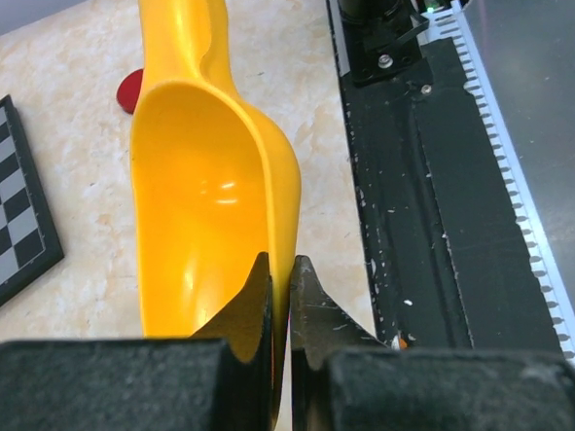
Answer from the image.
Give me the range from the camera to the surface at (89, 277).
0.437 m.
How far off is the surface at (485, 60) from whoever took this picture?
0.383 m.
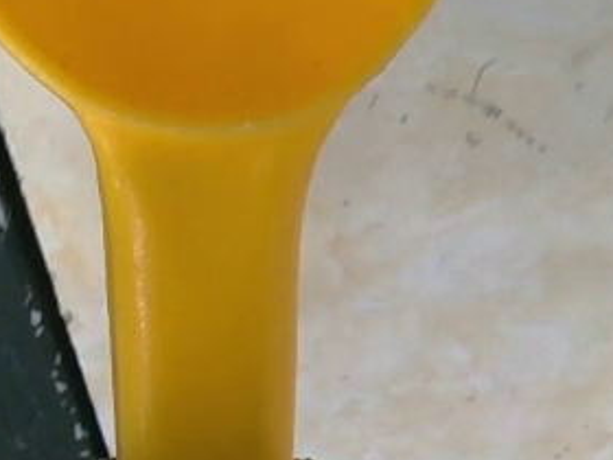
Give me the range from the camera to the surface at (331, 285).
0.228 m.
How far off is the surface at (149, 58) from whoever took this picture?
0.100 m.
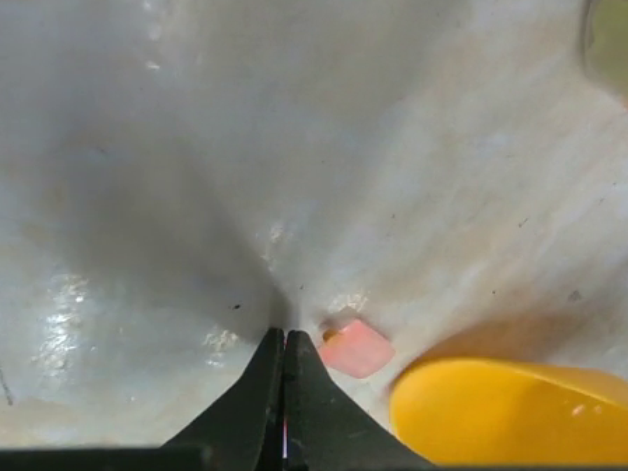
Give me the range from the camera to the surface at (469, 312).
0.190 m.
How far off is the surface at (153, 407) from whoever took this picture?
0.144 m.
